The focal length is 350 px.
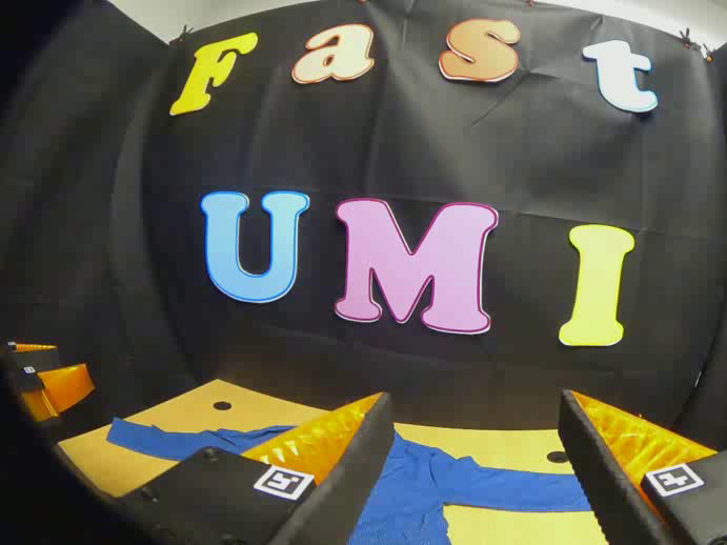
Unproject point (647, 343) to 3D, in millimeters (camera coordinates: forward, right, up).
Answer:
(579, 656, -216)

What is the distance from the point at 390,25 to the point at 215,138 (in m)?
0.608

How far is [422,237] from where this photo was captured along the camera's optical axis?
2.354ft

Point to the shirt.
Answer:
(399,539)

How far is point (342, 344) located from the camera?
81.5cm

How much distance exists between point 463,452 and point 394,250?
0.551 metres

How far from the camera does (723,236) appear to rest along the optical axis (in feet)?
1.612

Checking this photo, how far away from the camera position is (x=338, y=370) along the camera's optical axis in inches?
32.88

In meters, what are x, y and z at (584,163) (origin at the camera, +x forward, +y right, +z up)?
(0.603, 0.484, 0.284)

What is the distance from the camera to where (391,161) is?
0.731 meters

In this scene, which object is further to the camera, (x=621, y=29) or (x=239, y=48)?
(x=239, y=48)

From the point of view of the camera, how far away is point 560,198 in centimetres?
62.2

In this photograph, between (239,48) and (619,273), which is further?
(239,48)

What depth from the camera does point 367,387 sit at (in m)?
0.819

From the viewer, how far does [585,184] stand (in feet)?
1.988

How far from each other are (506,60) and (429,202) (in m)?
0.485

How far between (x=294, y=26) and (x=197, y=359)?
1.183 meters

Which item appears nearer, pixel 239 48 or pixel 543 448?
pixel 543 448
